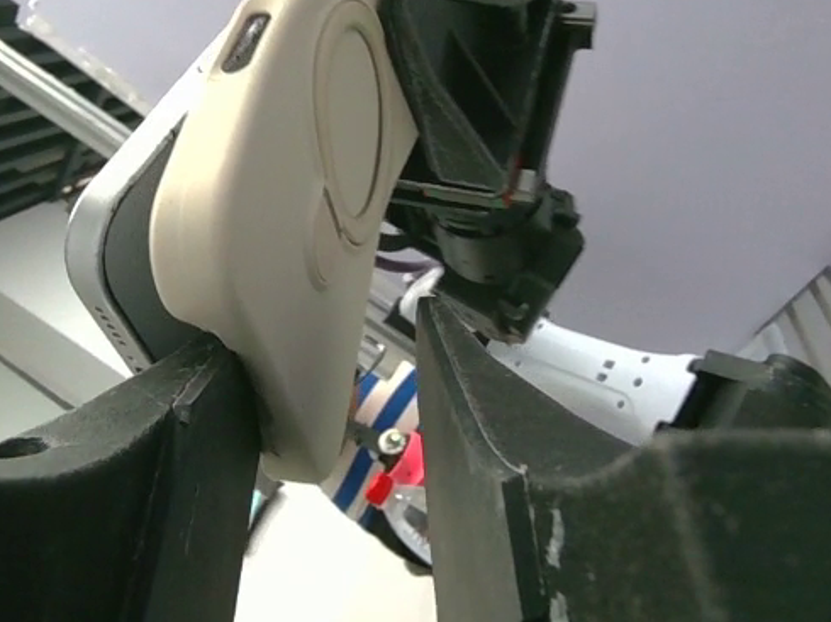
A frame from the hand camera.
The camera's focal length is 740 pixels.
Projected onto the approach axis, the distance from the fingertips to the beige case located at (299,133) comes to 1.6 cm.
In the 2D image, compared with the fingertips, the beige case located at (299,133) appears higher.
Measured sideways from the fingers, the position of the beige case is 0.7 cm to the left.
